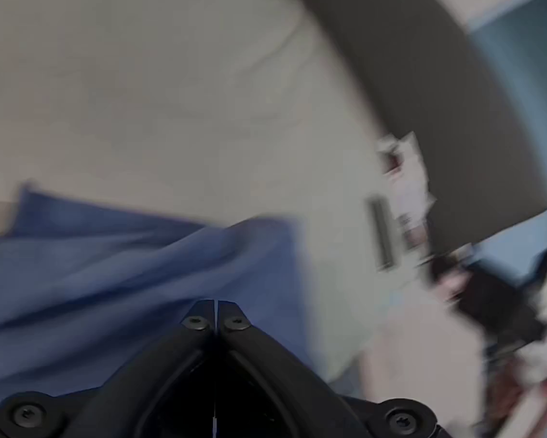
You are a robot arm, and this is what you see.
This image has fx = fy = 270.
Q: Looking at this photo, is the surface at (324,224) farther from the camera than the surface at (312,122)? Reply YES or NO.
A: NO.
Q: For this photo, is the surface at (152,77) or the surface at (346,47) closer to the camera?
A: surface at (152,77)
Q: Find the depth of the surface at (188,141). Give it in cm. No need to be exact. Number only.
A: 24
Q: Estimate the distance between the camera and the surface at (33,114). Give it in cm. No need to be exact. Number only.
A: 13
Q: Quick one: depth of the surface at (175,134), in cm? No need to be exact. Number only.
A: 23
